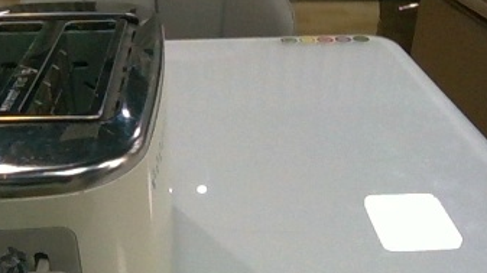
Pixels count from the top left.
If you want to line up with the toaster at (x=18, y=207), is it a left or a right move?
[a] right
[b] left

[b] left

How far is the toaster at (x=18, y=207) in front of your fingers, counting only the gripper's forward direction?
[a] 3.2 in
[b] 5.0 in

[b] 5.0 in

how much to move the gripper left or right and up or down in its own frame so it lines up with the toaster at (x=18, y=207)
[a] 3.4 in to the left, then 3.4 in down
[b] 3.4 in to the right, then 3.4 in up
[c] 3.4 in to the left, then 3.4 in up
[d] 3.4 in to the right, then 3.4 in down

[a] 3.4 in to the left, then 3.4 in down

